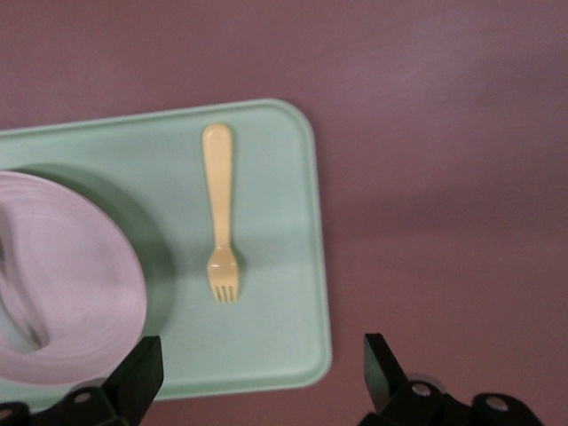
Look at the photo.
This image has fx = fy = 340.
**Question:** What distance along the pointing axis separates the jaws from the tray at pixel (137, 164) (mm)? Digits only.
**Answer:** 129

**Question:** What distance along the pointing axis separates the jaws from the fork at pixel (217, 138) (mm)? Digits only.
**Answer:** 121

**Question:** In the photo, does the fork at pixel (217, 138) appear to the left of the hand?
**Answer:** yes

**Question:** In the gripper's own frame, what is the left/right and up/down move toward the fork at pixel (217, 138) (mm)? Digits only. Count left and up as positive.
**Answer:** [42, 107]

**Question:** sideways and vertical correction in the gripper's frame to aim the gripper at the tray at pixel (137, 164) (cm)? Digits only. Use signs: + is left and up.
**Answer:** [11.0, 8.6]

